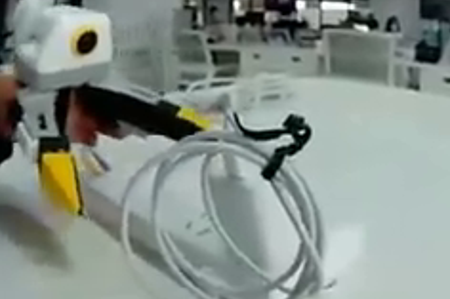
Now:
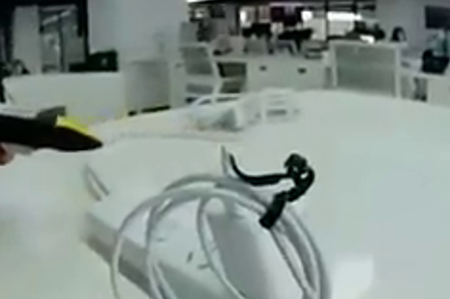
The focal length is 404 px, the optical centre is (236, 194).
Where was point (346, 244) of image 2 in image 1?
[339, 217]
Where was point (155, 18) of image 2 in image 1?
[149, 5]
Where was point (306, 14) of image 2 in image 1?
[300, 3]
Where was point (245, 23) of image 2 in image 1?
[238, 12]
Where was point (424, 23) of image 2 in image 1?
[418, 14]
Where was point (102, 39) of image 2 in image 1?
hidden
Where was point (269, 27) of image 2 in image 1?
[263, 16]
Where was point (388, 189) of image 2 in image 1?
[379, 169]
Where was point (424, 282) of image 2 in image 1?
[414, 255]
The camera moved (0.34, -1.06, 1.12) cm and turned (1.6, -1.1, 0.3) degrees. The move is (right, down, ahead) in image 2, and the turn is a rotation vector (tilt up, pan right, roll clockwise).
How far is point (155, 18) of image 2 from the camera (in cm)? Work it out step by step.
In image 1: (149, 5)
Lens distortion: too large to triangulate
Depth ≈ 468.0 cm
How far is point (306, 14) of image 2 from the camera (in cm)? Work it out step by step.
In image 1: (300, 3)
Lens distortion: too large to triangulate
Depth ≈ 495.1 cm
